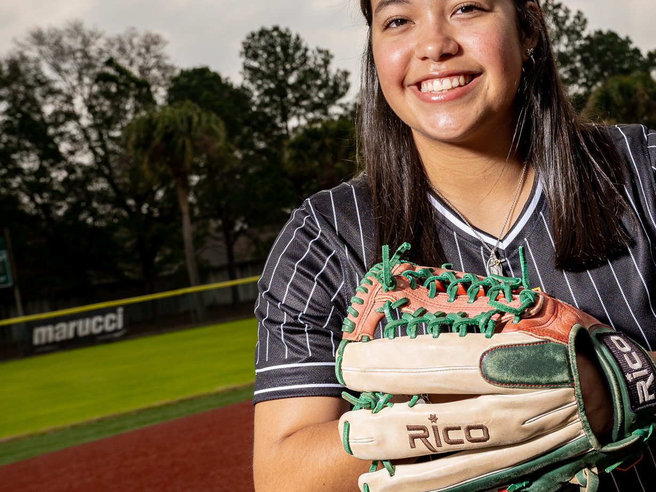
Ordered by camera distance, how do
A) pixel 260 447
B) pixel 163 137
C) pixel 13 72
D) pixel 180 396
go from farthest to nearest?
pixel 13 72, pixel 163 137, pixel 180 396, pixel 260 447

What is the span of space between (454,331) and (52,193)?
41371mm

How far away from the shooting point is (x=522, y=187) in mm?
1579

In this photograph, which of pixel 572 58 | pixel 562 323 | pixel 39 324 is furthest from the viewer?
pixel 572 58

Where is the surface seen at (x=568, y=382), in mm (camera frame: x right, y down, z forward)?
(294, 168, 1018)

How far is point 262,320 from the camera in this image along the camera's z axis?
1494 mm

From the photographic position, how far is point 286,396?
4.58ft

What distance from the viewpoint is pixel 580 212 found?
4.70 feet

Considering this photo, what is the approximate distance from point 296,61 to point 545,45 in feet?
156

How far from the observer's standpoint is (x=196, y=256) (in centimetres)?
3991

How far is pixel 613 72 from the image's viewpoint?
48.6 metres

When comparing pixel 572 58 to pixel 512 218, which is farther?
pixel 572 58

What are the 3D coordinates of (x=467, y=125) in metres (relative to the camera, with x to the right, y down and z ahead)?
(0.24, -0.21, 1.46)

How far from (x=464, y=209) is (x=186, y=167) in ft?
99.3

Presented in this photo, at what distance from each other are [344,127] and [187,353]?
19.9m

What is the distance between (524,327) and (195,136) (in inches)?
1215

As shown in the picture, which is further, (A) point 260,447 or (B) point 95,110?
(B) point 95,110

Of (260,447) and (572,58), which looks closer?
(260,447)

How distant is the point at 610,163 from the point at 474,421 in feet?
2.20

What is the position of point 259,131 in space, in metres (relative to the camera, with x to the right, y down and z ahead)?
(-3.54, -6.11, 46.57)

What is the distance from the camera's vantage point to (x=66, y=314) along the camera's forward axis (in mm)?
22129

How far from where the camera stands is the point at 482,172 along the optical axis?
1574 mm

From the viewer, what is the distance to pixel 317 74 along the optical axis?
4809 centimetres
